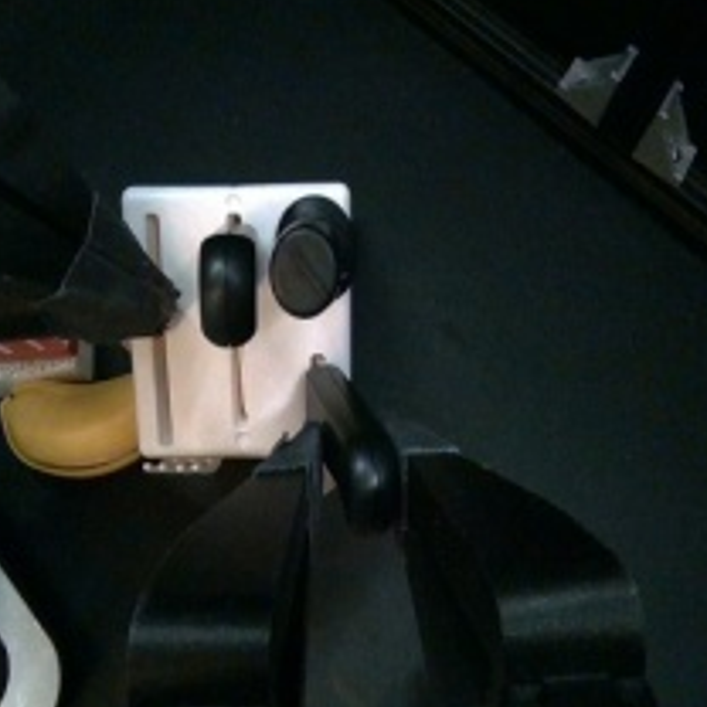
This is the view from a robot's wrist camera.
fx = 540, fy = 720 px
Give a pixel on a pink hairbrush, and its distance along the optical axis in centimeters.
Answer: Not in this picture.
